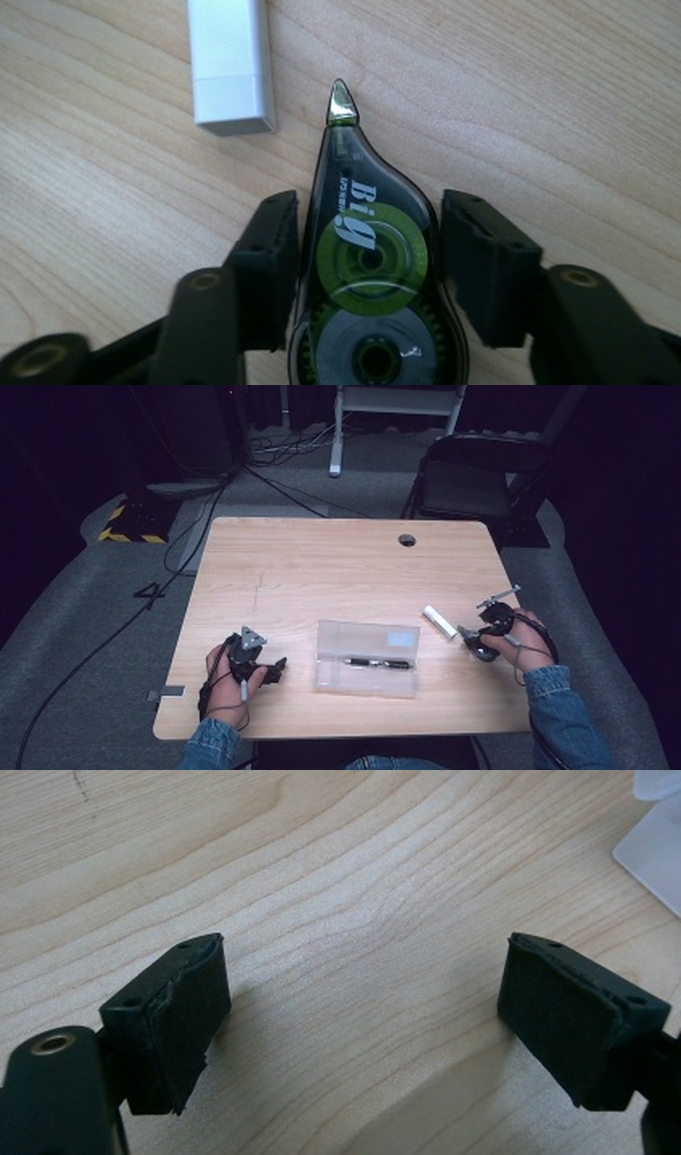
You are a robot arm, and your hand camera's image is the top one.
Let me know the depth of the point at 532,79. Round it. about 11 centimeters
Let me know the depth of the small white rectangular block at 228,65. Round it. about 9 centimeters
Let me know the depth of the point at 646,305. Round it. about 11 centimeters
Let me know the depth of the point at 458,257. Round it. about 8 centimeters
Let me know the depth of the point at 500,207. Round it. about 11 centimeters
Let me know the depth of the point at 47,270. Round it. about 11 centimeters
